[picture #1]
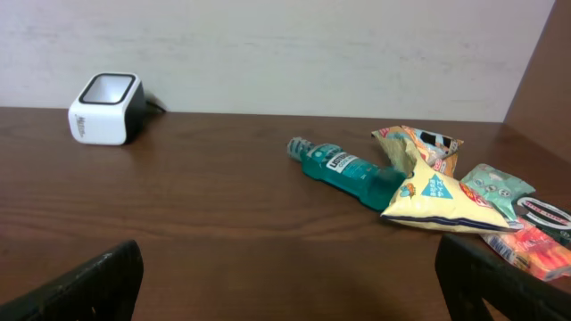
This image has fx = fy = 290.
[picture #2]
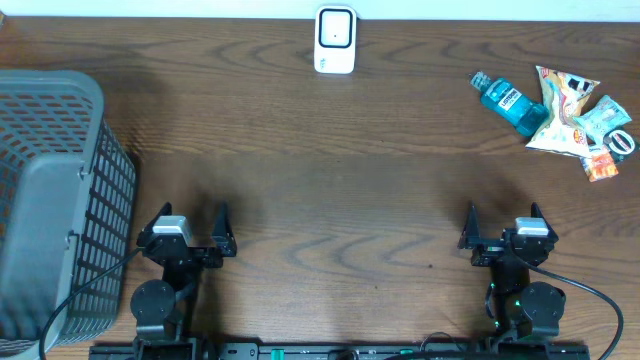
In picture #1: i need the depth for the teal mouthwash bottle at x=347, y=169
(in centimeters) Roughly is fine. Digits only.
39
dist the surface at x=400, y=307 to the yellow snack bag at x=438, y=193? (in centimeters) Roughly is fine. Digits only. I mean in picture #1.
13
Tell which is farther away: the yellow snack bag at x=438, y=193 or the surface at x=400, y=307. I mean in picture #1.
yellow snack bag at x=438, y=193
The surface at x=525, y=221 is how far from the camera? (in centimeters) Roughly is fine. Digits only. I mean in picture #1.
33
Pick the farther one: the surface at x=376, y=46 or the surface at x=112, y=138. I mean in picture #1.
surface at x=376, y=46
